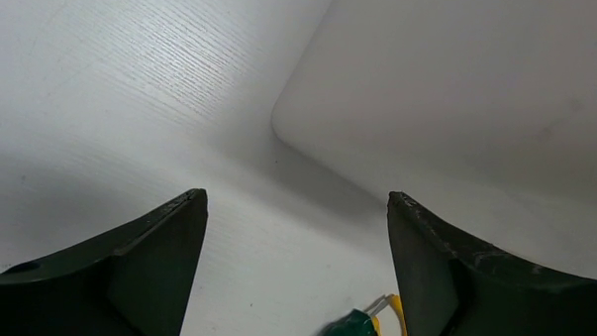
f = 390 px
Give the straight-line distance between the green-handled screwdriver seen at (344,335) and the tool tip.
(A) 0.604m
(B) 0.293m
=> B
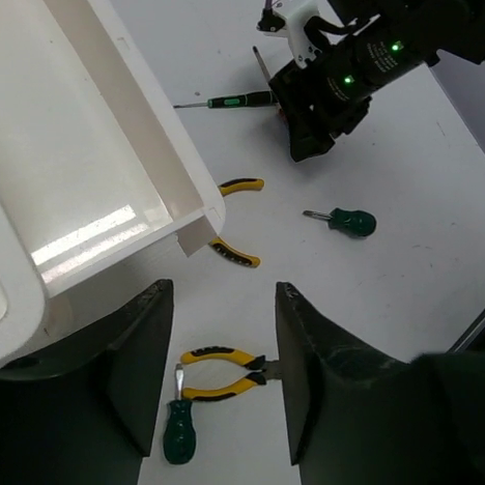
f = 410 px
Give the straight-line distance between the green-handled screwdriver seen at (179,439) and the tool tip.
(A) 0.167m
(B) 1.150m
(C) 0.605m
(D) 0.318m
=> D
